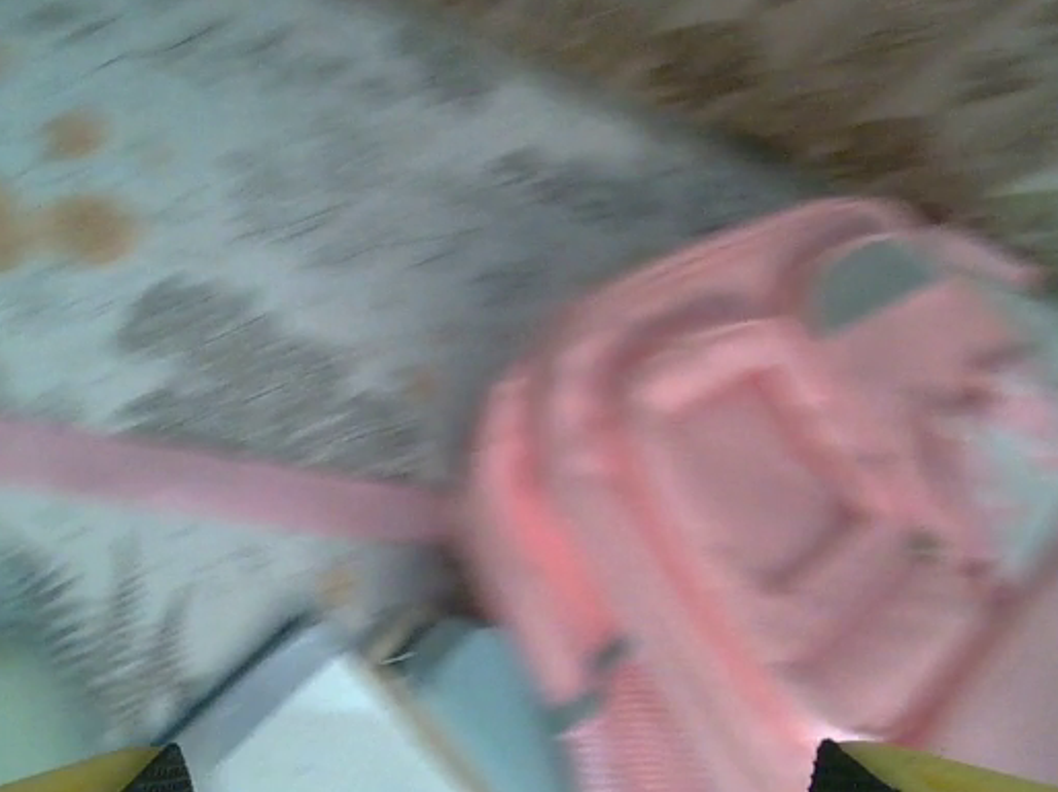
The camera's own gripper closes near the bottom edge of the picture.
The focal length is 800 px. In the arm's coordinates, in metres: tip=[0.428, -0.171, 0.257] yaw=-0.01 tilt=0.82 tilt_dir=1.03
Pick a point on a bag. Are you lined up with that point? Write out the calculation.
Bag: pixel (768, 509)
Going straight down, the gripper lands at: (201, 717)
Gap right in the image ~ 0.183 m
Gap up in the image ~ 0.073 m
Image right, in the arm's axes = (cos(yaw), sin(yaw)) = (cos(-0.01), sin(-0.01)) = (1.000, -0.010)
Image up, in the arm's axes = (-sin(yaw), cos(yaw)) = (0.010, 1.000)
Move = gap right * image right + gap up * image up = 0.183 * (1.000, -0.010) + 0.073 * (0.010, 1.000) = (0.184, 0.071) m
New position = tip + move = (0.428, -0.171) + (0.184, 0.071) = (0.612, -0.100) m
Length of the move = sqrt(0.184**2 + 0.071**2) = 0.197 m
Lined up (within 0.02 m)? 0.197 >= 0.02, so no
